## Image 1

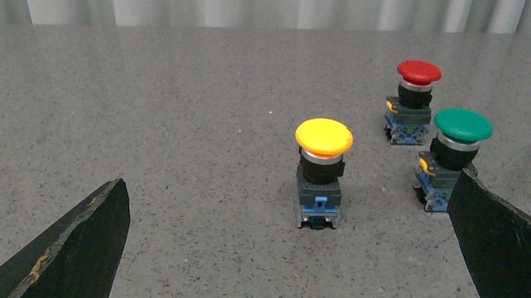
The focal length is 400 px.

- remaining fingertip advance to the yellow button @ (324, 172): 0.13 metres
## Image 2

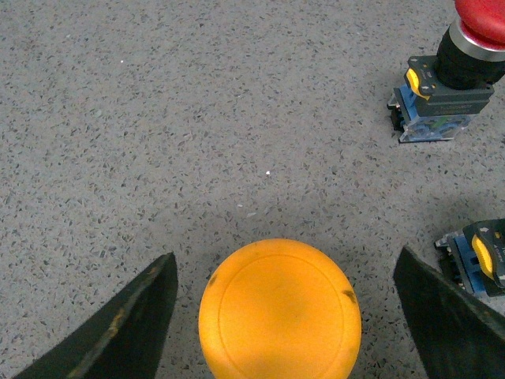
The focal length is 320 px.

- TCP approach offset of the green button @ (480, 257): 0.01 metres
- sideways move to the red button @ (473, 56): right by 0.08 metres
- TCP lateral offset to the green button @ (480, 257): right by 0.08 metres
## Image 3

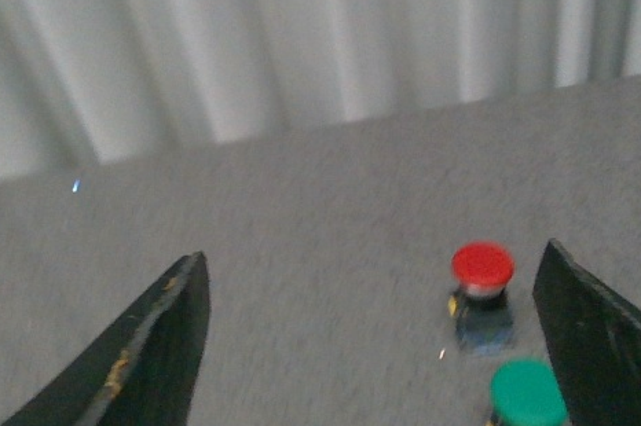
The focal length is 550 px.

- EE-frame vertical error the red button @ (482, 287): down by 0.17 metres
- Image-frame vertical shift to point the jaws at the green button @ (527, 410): down
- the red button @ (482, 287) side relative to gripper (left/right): right
